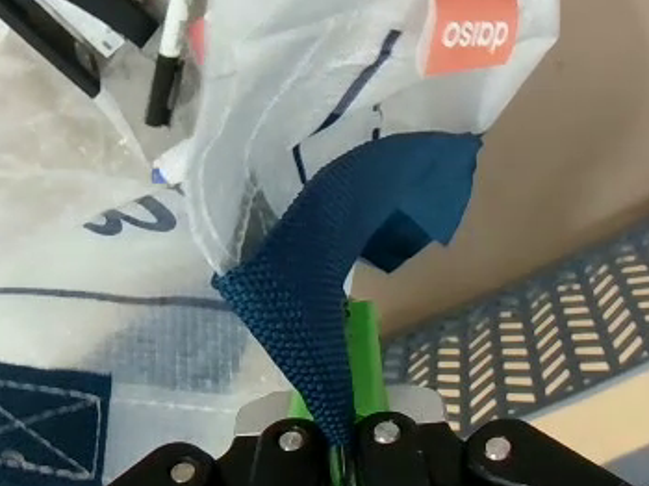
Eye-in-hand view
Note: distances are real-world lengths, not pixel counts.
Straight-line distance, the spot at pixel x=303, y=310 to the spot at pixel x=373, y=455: 0.029m.
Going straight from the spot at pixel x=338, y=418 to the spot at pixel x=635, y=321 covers 0.226m.
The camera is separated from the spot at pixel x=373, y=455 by 0.102m.
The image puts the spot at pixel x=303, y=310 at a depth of 0.118m.
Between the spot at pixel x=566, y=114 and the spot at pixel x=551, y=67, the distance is 0.026m.
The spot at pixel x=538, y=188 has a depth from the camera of 0.358m.
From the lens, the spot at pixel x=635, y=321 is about 0.288m away.
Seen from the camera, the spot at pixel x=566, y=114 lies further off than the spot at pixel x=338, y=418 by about 0.228m.
